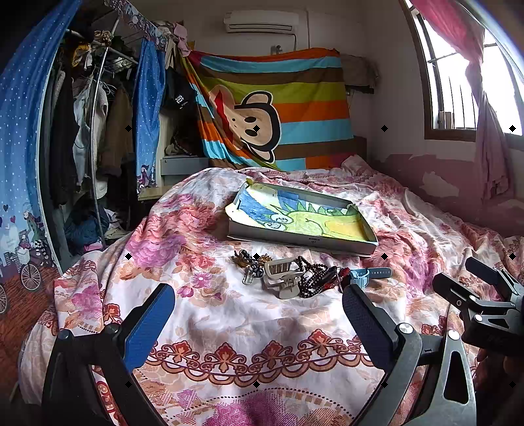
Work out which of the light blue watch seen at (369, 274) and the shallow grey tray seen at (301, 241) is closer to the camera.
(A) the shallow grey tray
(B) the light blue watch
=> (B) the light blue watch
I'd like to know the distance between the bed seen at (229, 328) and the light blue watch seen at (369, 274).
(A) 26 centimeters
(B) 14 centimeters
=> (A) 26 centimeters
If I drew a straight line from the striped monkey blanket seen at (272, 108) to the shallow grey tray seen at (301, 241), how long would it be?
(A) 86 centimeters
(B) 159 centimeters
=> (B) 159 centimeters
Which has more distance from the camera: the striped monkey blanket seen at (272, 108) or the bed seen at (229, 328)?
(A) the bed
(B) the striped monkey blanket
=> (B) the striped monkey blanket
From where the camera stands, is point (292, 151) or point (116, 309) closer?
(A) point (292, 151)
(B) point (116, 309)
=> (B) point (116, 309)
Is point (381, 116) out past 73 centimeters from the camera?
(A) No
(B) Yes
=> (B) Yes
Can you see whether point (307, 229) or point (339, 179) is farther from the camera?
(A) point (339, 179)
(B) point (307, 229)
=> (A) point (339, 179)
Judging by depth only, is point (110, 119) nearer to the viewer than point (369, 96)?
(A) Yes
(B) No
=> (A) Yes
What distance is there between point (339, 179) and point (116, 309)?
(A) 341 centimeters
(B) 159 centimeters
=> (B) 159 centimeters
